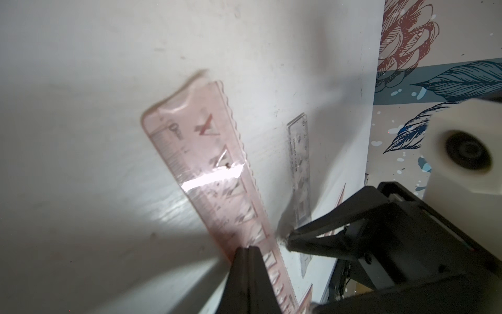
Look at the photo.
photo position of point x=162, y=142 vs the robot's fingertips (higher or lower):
higher
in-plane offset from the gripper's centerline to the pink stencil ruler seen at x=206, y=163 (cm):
left 1.7, then up 5.1
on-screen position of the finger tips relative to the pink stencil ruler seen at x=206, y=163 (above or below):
below
